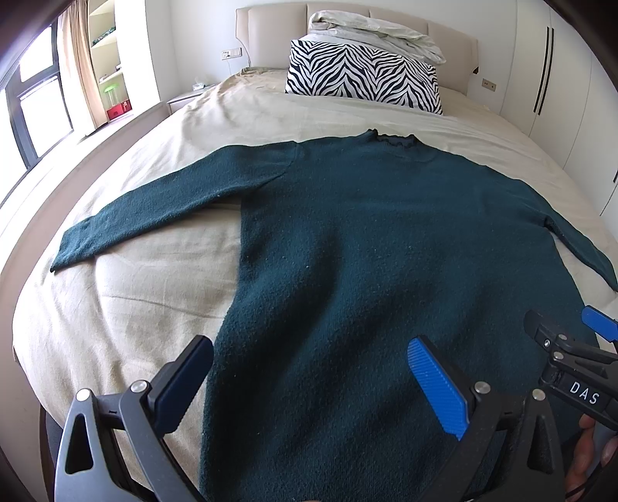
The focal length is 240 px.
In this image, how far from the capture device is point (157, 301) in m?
0.190

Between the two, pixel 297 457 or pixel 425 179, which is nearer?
pixel 297 457

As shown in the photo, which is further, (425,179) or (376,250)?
(425,179)

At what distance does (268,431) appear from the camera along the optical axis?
12.9 centimetres

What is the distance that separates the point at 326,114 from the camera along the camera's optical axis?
496 mm

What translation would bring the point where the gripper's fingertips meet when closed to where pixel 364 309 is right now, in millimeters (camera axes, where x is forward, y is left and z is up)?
(56, -45, 1)

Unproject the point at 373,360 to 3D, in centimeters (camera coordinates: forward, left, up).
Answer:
(16.3, -4.8, -6.9)

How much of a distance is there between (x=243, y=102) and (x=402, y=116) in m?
0.497

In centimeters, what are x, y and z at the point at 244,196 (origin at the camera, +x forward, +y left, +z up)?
(26.3, 7.6, 8.5)

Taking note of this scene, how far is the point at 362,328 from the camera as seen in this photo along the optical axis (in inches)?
6.94

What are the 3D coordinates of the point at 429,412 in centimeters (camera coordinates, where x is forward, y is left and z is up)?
(13.3, -8.8, -10.5)

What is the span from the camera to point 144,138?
0.495 meters

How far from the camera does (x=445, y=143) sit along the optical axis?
0.436 metres

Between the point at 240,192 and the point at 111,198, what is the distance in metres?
0.288

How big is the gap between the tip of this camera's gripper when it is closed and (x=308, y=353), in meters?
0.042

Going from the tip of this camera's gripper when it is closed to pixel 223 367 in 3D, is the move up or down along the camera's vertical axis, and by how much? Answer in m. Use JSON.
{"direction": "down", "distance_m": 0.033}

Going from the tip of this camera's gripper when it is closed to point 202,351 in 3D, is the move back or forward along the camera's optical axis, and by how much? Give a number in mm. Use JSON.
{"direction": "back", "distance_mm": 37}

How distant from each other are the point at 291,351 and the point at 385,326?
0.076 meters

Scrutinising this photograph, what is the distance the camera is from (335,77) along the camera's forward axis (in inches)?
25.47

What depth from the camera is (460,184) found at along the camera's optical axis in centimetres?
31.9

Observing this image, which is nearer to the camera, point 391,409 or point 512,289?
point 391,409

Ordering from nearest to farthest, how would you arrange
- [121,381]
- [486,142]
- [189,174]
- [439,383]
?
[439,383]
[121,381]
[189,174]
[486,142]

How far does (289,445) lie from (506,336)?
21.6 centimetres

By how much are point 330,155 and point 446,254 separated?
0.235 metres

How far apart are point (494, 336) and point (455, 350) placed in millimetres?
52

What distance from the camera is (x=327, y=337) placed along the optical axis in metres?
0.170

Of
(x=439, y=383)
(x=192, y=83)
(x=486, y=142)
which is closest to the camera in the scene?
(x=439, y=383)
